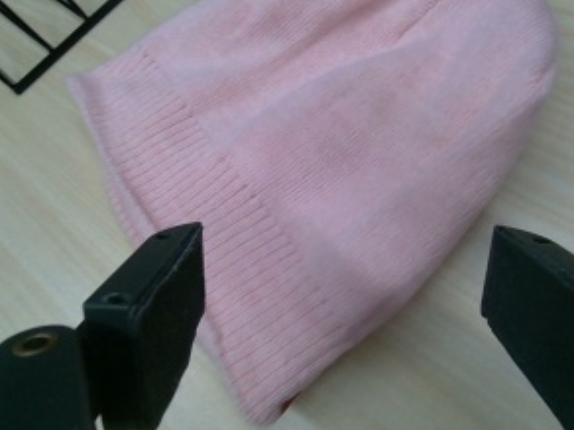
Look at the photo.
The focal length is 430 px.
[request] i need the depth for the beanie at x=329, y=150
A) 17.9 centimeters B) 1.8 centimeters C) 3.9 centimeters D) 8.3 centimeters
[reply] A)
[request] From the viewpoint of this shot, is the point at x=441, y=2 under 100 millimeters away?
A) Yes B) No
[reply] B)
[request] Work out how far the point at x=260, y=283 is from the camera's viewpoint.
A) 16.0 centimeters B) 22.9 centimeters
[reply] A)
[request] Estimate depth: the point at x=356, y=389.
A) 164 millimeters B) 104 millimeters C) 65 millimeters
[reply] A)
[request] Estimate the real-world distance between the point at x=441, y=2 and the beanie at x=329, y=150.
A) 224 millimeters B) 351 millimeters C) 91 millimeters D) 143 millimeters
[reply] C)
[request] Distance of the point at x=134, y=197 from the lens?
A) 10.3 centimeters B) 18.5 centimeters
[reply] B)
